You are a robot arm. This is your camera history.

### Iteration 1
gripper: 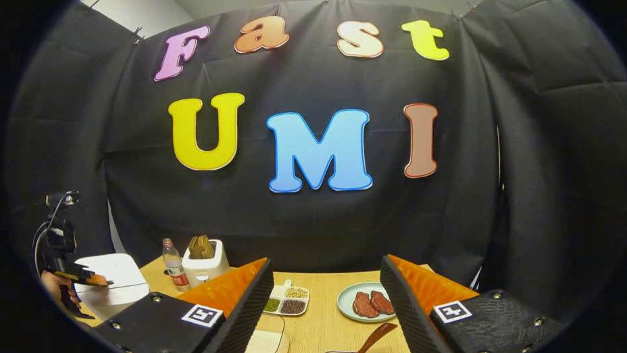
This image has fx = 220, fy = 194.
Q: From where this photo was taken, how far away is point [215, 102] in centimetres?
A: That's 72.5 centimeters.

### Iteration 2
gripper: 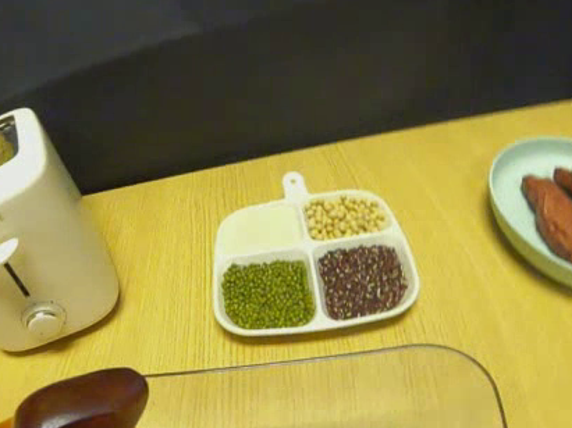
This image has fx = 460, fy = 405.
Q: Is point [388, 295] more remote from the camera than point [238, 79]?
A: no
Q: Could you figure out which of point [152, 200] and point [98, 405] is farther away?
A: Point [152, 200] is further away.
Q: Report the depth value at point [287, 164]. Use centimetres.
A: Roughly 51.5 centimeters from the viewpoint.

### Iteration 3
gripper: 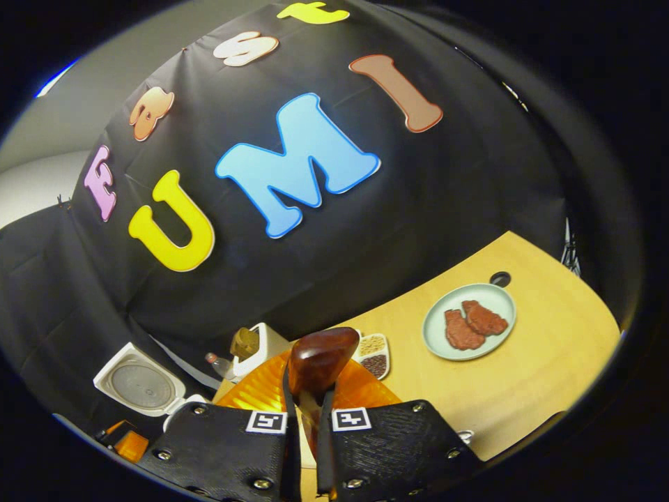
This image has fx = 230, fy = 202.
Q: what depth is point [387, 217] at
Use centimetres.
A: That's 54.5 centimeters.
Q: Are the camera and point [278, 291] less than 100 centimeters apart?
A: yes
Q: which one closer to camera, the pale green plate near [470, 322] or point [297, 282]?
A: The pale green plate near [470, 322], I think.
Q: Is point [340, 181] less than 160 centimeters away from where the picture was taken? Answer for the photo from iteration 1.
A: yes
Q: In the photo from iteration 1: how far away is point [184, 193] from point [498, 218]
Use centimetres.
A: My estimate is 125.9 centimeters.

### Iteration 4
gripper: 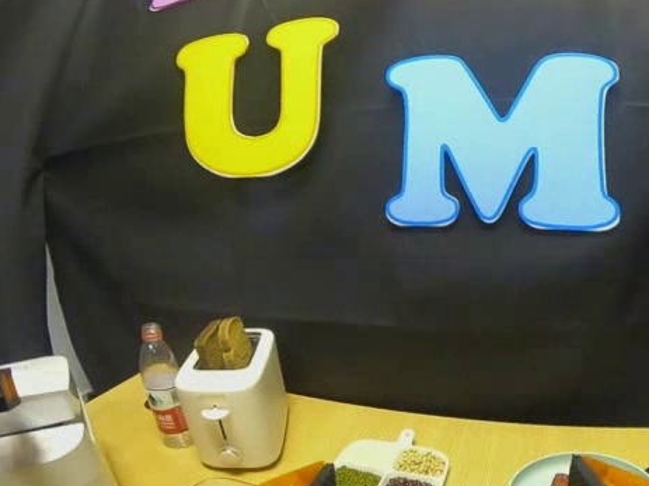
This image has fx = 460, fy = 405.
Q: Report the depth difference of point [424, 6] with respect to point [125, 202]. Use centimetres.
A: Roughly -20.0 centimeters.
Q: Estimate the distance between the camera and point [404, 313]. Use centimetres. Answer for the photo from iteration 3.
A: Approximately 54.2 centimeters.
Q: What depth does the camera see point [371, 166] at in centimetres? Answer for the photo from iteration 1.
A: I'd estimate 72.2 centimeters.
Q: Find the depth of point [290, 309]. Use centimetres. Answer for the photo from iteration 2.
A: 33.0 centimeters, roughly.
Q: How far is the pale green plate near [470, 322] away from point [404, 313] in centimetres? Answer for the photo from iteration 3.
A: Just about 20.1 centimeters.
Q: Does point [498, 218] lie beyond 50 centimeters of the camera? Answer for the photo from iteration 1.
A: yes
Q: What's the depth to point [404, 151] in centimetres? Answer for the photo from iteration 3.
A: Maybe 47.9 centimeters.
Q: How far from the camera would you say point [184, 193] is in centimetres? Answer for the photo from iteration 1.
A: Estimated at 73.3 centimeters.
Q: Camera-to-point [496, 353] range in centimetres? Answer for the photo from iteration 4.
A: Looks like 64.1 centimeters.
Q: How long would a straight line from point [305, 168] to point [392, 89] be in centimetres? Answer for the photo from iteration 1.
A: Estimated: 46.4 centimeters.
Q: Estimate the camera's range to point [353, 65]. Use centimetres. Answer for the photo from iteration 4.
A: Estimated at 69.3 centimeters.
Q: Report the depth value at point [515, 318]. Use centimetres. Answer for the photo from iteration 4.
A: The depth is 62.5 centimeters.
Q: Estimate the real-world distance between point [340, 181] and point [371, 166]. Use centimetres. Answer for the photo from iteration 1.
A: My estimate is 12.1 centimeters.
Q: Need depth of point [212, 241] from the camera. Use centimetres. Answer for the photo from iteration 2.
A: Maybe 42.1 centimeters.
